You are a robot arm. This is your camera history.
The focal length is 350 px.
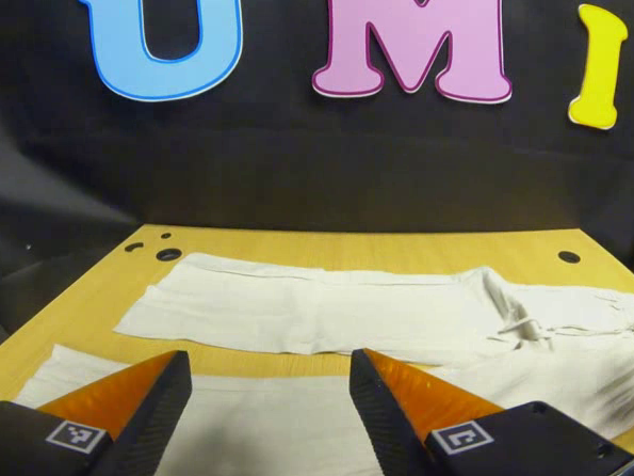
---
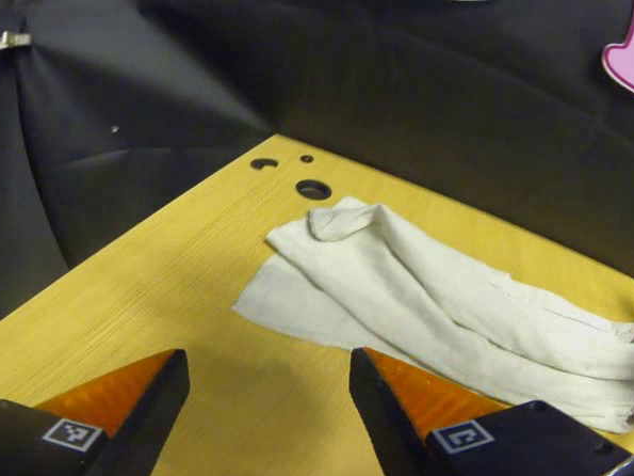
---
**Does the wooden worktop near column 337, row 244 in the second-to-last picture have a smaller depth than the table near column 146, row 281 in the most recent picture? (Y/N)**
N

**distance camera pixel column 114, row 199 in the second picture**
23.7 inches

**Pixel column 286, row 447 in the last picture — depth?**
8.6 inches

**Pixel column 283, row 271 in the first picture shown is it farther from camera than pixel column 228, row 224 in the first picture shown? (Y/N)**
N

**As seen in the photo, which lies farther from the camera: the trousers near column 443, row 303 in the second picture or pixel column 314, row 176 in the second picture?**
Pixel column 314, row 176 in the second picture

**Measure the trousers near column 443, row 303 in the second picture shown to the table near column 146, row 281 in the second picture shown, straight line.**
12.4 inches

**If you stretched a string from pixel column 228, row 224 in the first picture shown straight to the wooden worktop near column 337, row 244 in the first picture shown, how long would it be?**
9.2 inches

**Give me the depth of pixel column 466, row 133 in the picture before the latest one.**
20.3 inches

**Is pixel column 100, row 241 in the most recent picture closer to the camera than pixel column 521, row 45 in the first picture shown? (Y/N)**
N

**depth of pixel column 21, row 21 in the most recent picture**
11.3 inches

